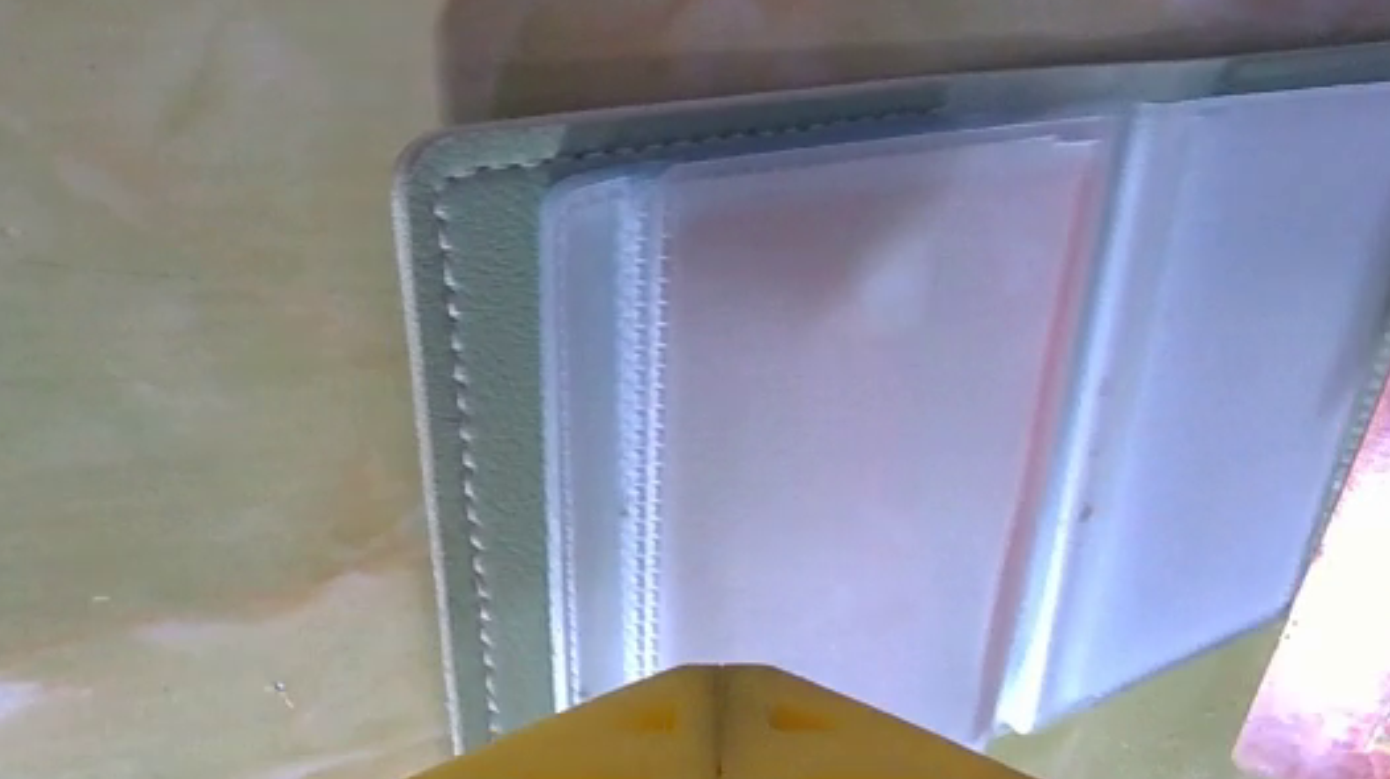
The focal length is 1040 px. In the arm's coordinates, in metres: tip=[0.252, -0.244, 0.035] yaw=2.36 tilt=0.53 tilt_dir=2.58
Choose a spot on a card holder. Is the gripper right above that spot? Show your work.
Card holder: at (934, 397)
Spot straight below the gripper: (634, 553)
Offset right in the image ≈ 0.038 m
Offset up in the image ≈ 0.010 m
Image right, in the arm's axes = (cos(yaw), sin(yaw)) = (cos(2.36), sin(2.36)) = (-0.710, 0.704)
Image up, in the arm's axes = (-sin(yaw), cos(yaw)) = (-0.704, -0.710)
Move = offset right · image right + offset up · image up = 0.038 · (-0.710, 0.704) + 0.010 · (-0.704, -0.710) = (-0.034, 0.020) m
Target = tip + move = (0.252, -0.244) + (-0.034, 0.020) = (0.218, -0.224) m
Distance to move = √((-0.034)² + 0.020²) = 0.039 m
Lined up (within 0.02 m)? 0.039 ≥ 0.02, so no
